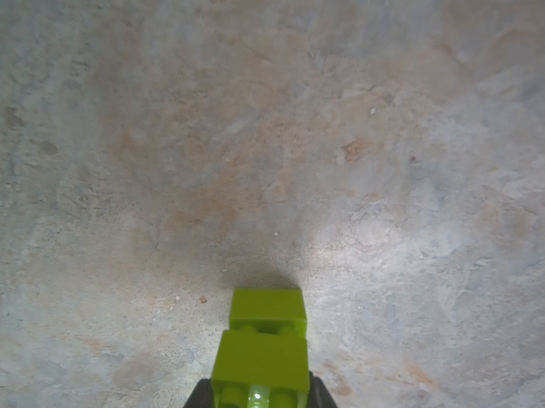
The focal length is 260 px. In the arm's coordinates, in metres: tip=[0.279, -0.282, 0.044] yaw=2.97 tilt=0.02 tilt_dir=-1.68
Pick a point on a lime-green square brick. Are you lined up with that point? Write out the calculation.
Lime-green square brick: pixel (261, 366)
Going straight down, the gripper lands at: (263, 387)
Error right in the image ≈ 0.000 m
Error up in the image ≈ 0.015 m
Image right, in the arm's axes = (cos(yaw), sin(yaw)) = (cos(2.97), sin(2.97)) = (-0.985, 0.171)
Image up, in the arm's axes = (-sin(yaw), cos(yaw)) = (-0.171, -0.985)
Move = error right × image right + error up × image up = 0.000 × (-0.985, 0.171) + 0.015 × (-0.171, -0.985) = (-0.003, -0.015) m
New position = tip + move = (0.279, -0.282) + (-0.003, -0.015) = (0.276, -0.297) m
Length of the move = √((-0.003)² + (-0.015)²) = 0.015 m
Lined up (within 0.02 m)? 0.015 < 0.02, so yes
